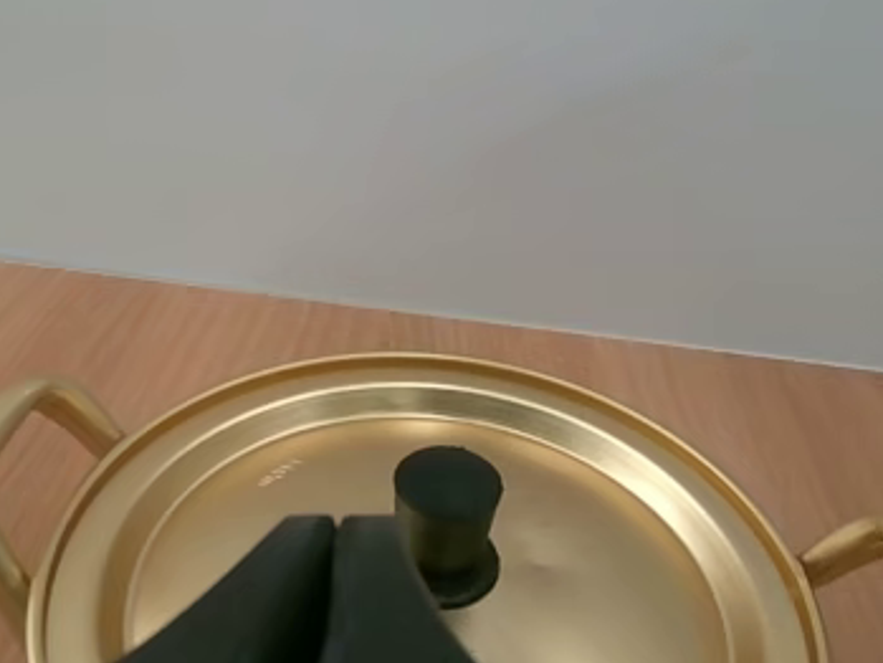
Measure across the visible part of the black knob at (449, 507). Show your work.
Actual span ≈ 3.3 cm
Opposite edges: (449, 446), (449, 608)
Apparent span = 608 - 446 = 162 px
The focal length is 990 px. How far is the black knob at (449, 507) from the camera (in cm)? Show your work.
Distance = focal length × actual span / apparent span = 990 × 3.3 / 162 = 20.2 cm
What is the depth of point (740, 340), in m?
0.445
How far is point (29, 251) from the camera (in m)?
0.431
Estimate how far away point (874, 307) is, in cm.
43.2
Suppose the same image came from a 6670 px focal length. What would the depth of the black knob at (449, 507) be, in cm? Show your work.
Distance = focal length × actual span / apparent span = 6670 × 3.3 / 162 = 135.9 cm
